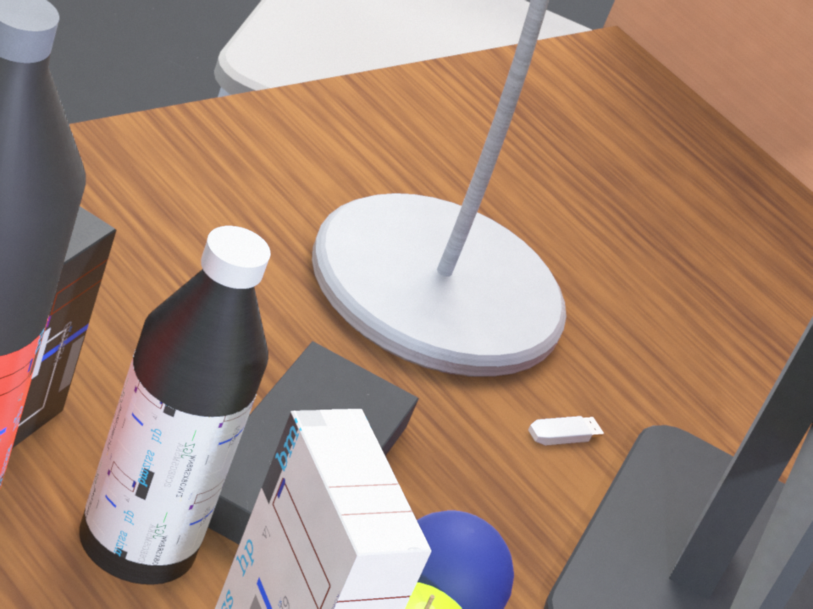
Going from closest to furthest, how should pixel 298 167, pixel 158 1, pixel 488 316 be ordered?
pixel 488 316 < pixel 298 167 < pixel 158 1

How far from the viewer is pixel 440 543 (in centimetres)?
107.8

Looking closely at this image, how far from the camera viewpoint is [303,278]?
1320mm

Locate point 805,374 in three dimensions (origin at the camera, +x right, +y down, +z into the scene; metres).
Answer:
(0.208, 0.036, 1.097)

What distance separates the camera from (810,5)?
157.6 centimetres

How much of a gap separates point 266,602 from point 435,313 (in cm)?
36.2

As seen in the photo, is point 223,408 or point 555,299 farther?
point 555,299

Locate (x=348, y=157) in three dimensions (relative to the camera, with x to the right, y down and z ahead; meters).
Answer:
(-0.040, -0.101, 1.442)

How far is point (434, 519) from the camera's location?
1093 millimetres

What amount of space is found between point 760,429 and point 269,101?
1.610 feet

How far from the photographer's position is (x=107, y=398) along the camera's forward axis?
117.6cm

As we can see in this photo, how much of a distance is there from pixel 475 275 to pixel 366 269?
3.02 inches

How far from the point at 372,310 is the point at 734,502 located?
263mm

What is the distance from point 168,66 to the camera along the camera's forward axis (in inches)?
117.62

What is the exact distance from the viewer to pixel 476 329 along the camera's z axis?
4.282ft

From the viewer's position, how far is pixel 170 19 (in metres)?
3.09

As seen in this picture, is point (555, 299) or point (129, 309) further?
point (555, 299)
